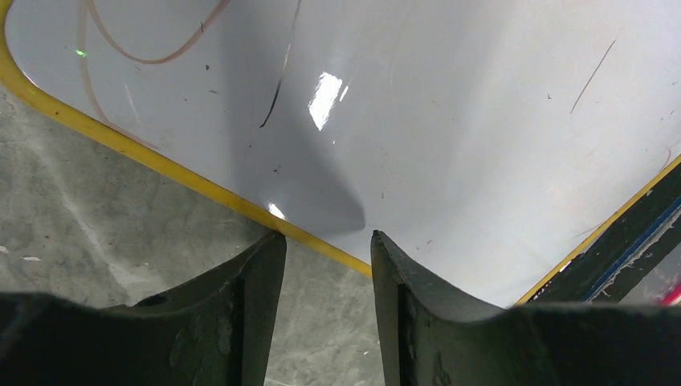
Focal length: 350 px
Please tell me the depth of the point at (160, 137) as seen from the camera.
11.3 cm

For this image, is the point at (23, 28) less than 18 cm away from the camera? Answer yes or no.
Yes

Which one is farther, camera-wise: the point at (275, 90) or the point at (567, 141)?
The point at (567, 141)

